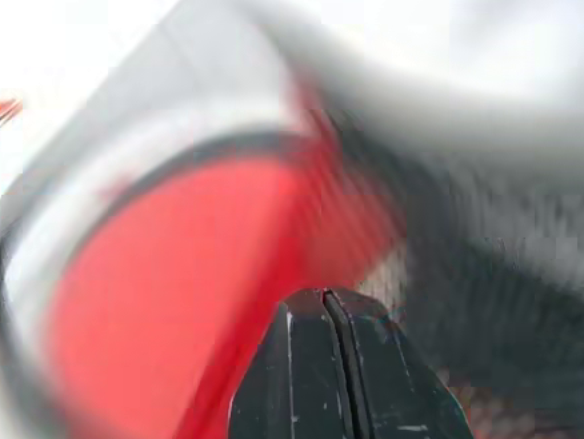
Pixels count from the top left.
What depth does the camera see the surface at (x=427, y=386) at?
6.6 cm

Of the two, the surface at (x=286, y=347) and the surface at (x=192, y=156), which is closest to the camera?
the surface at (x=286, y=347)

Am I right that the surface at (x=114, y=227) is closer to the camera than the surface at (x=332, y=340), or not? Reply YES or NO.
NO

